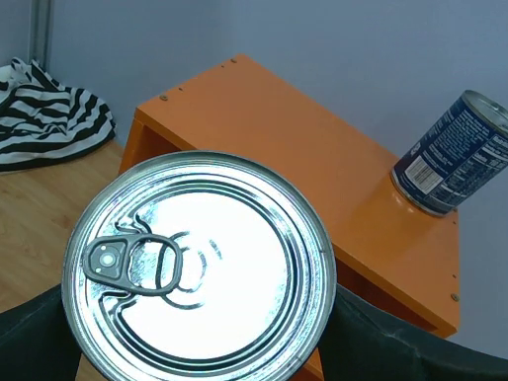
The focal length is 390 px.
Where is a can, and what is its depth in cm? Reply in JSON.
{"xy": [476, 138], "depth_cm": 37.1}
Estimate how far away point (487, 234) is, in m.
0.625
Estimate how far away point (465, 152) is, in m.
0.381
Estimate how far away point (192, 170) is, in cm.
12.6
